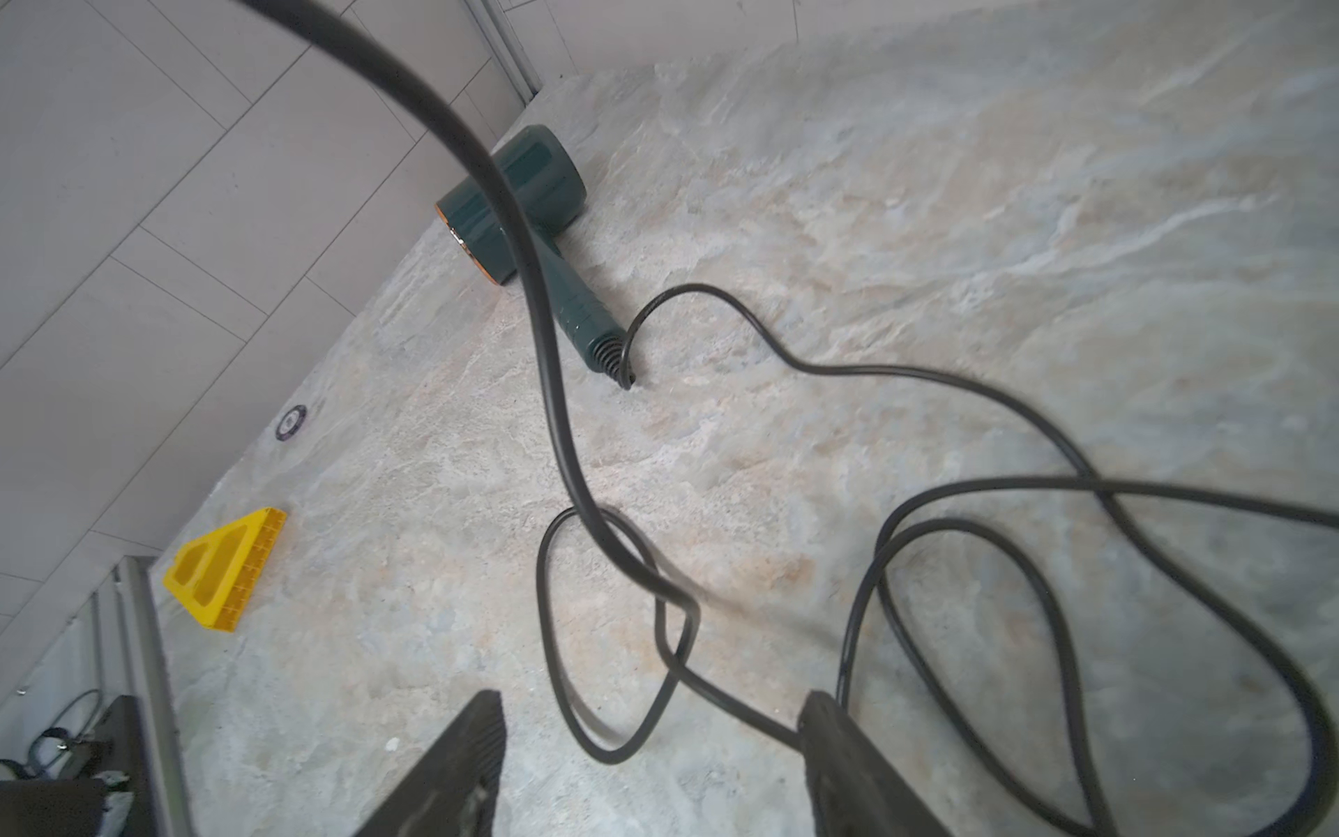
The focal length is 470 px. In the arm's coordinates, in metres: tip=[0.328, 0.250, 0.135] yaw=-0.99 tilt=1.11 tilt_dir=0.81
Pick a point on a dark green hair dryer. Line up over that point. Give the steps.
Dark green hair dryer: pixel (537, 167)
Spot straight below the gripper: (777, 748)
Offset right in the picture ≈ -0.129 m
Offset up in the picture ≈ 0.383 m
Picture right, in the arm's axes = (cos(yaw), sin(yaw)) = (cos(-0.99), sin(-0.99)) = (0.549, -0.836)
Picture up, in the arm's axes = (-sin(yaw), cos(yaw)) = (0.836, 0.549)
Move = offset right * picture right + offset up * picture up = -0.129 * (0.549, -0.836) + 0.383 * (0.836, 0.549) = (0.249, 0.318) m
New position = tip + move = (0.328, 0.250) + (0.249, 0.318) = (0.577, 0.568) m
Length of the move = sqrt(0.249^2 + 0.318^2) = 0.404 m
Lined up before moving (within 0.02 m)? 0.404 >= 0.02, so no
